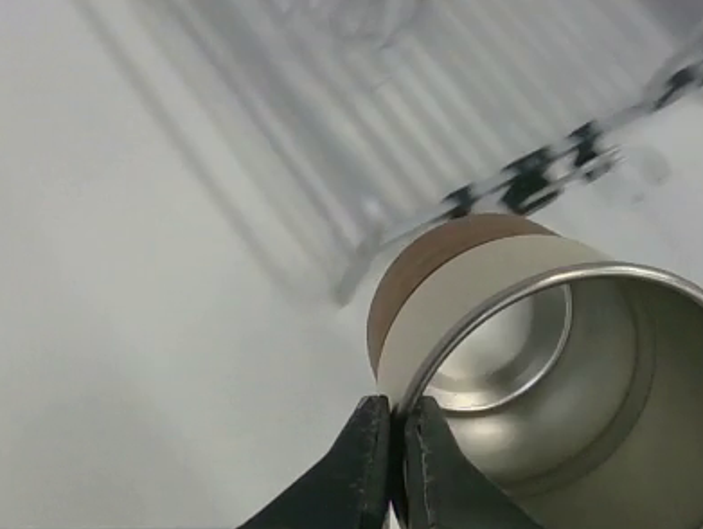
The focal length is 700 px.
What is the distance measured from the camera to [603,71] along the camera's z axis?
61.2 cm

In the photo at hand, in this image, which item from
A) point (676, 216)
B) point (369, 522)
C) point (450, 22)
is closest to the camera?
point (369, 522)

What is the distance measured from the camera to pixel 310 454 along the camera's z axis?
1.323 ft

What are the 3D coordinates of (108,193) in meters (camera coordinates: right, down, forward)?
(-0.152, -0.044, 0.454)

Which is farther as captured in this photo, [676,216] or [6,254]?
[676,216]

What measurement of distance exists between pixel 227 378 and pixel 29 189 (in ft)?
0.554

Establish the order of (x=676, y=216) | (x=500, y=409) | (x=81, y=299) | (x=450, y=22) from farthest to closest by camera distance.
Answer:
(x=450, y=22), (x=676, y=216), (x=81, y=299), (x=500, y=409)

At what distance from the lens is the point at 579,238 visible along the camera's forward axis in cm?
52.3

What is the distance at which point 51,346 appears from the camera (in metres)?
0.401

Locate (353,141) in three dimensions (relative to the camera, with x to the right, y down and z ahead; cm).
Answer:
(0.2, -8.8, 51.7)

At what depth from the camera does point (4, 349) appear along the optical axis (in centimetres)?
39.5

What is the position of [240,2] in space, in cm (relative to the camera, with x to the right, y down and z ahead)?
(-8.3, -19.6, 55.1)

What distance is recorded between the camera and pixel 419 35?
58.1 cm

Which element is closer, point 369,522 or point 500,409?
point 369,522

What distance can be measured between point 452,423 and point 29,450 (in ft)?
0.909

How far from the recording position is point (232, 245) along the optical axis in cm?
45.6

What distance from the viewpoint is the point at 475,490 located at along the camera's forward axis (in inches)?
3.54

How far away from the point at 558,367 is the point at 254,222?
1.020 feet

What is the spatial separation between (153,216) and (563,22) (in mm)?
404

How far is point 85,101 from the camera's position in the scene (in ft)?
1.581

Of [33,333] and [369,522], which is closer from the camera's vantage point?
[369,522]

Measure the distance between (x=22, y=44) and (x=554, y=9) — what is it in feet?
1.419

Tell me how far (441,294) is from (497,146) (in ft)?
1.398
